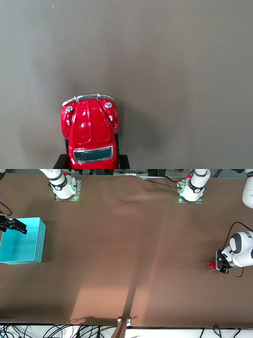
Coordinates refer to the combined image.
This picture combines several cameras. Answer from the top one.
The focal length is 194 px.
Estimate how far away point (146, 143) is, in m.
0.175
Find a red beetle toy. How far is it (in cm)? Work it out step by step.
Location: (91, 156)
Opposite edges: (68, 152), (118, 150)
Apparent size = sqrt((118 - 68)^2 + (152 - 150)^2) = 50 px
Physical size ≈ 3.6 cm
Distance = focal length * physical size / apparent size = 194 * 3.6 / 50 = 14.0 cm
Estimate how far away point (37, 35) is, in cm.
15.5
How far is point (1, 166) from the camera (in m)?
0.165
